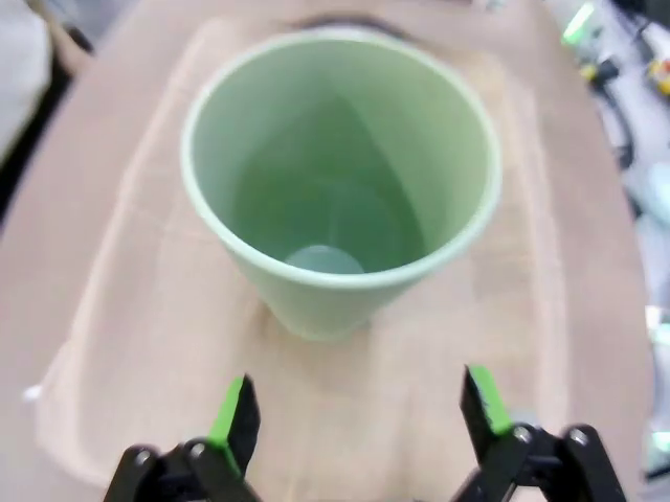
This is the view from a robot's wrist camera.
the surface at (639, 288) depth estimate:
10.8 inches
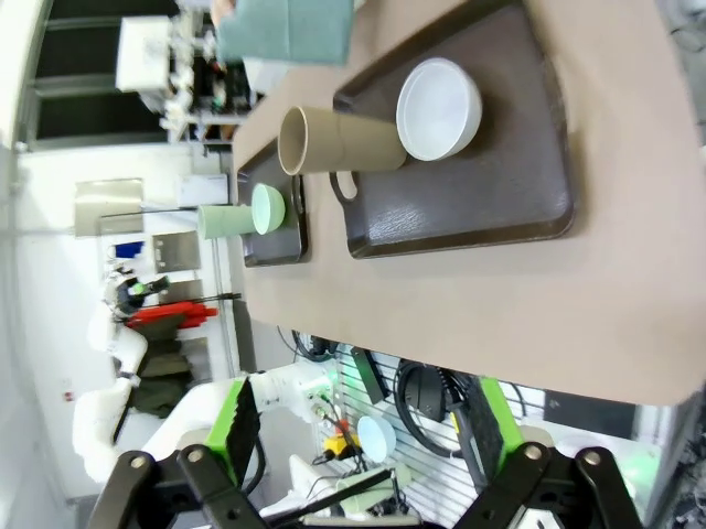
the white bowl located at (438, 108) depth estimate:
18.2 inches
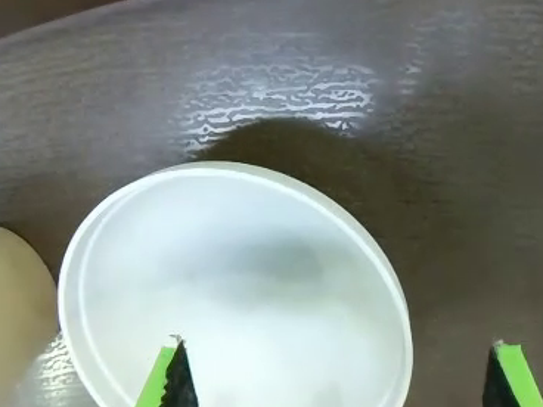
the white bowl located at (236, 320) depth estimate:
8.2 inches
